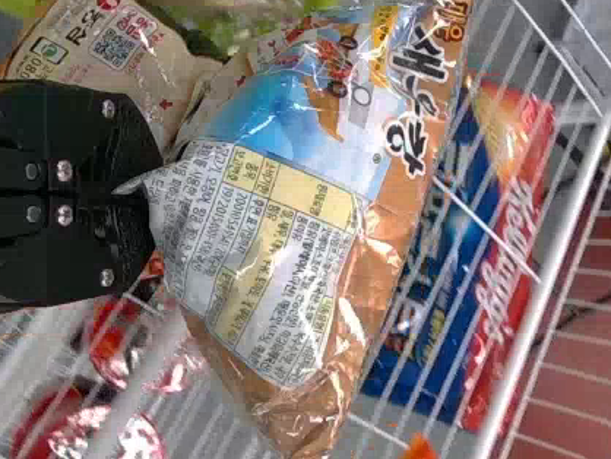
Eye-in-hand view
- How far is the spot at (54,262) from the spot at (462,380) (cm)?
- The distance separating the spot at (54,262) and the spot at (462,380) is roughly 36.2 cm.
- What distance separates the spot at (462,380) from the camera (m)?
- Measured from the camera, the spot at (462,380) is 0.433 m away.
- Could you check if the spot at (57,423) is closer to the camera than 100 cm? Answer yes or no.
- yes
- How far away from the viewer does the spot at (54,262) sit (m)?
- Along the camera's viewing axis, the spot at (54,262) is 0.133 m out.
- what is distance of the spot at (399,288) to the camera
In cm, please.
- The z-distance from the camera to the spot at (399,288) is 44.7 cm.
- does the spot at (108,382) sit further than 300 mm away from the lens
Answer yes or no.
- yes
